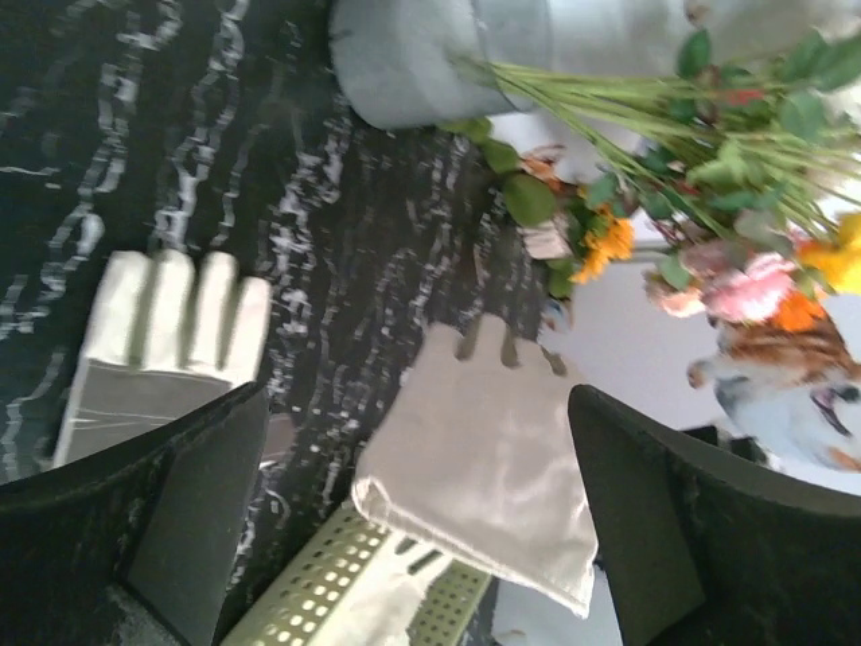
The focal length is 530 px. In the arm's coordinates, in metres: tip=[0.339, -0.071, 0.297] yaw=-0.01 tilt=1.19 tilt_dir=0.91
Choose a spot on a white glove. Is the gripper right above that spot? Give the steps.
White glove: pixel (159, 357)
Where the gripper would land: (18, 349)
Gap right in the picture ≈ 0.081 m
Gap up in the picture ≈ -0.010 m
Picture right, in the arm's axes = (cos(yaw), sin(yaw)) = (cos(-0.01), sin(-0.01)) = (1.000, -0.010)
Picture up, in the arm's axes = (-sin(yaw), cos(yaw)) = (0.010, 1.000)
Move = gap right × picture right + gap up × picture up = 0.081 × (1.000, -0.010) + (-0.010) × (0.010, 1.000) = (0.081, -0.011) m
Goal = tip + move = (0.339, -0.071) + (0.081, -0.011) = (0.420, -0.082) m
Length of the move = √(0.081² + (-0.011)²) = 0.082 m
Lined up (within 0.02 m)? 0.082 ≥ 0.02, so no
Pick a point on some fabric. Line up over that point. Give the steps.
Fabric: pixel (467, 470)
Where the gripper would land: (18, 349)
Gap right in the picture ≈ 0.099 m
Gap up in the picture ≈ -0.054 m
Picture right, in the arm's axes = (cos(yaw), sin(yaw)) = (cos(-0.01), sin(-0.01)) = (1.000, -0.010)
Picture up, in the arm's axes = (-sin(yaw), cos(yaw)) = (0.010, 1.000)
Move = gap right × picture right + gap up × picture up = 0.099 × (1.000, -0.010) + (-0.054) × (0.010, 1.000) = (0.098, -0.055) m
Goal = tip + move = (0.339, -0.071) + (0.098, -0.055) = (0.437, -0.126) m
Length of the move = √(0.098² + (-0.055)²) = 0.112 m
Already lined up (within 0.02 m)? 0.112 ≥ 0.02, so no
